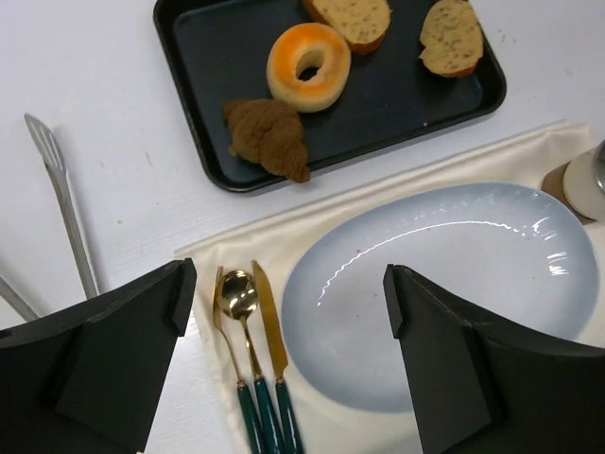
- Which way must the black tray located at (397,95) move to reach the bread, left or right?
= left
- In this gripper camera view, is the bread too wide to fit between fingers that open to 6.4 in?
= no
